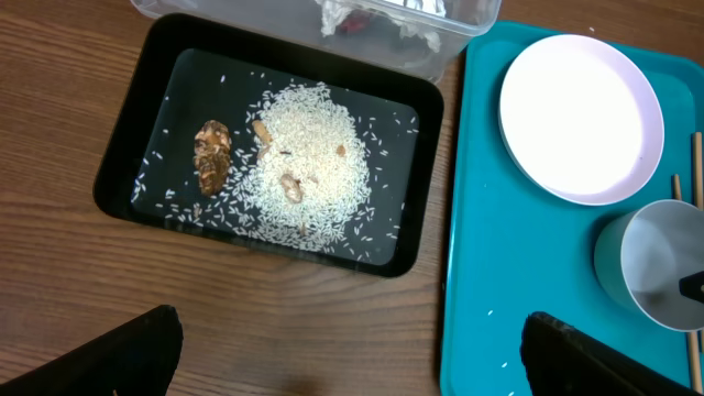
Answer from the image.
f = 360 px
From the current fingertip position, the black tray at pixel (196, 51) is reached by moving 15.3 centimetres to the left, 5.0 centimetres up and 30.2 centimetres forward.
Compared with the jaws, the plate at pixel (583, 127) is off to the right.
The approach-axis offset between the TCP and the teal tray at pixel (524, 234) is 24.0 centimetres.
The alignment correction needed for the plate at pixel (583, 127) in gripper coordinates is 25.1 centimetres to the right and 2.7 centimetres down.
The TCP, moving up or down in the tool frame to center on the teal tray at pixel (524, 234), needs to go 12.0 centimetres down.
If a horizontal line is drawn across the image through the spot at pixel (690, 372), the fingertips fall above it.
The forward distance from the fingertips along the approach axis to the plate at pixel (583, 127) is 31.2 centimetres.
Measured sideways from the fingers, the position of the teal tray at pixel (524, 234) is 17.4 centimetres to the right.
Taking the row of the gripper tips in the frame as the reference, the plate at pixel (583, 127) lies above it.
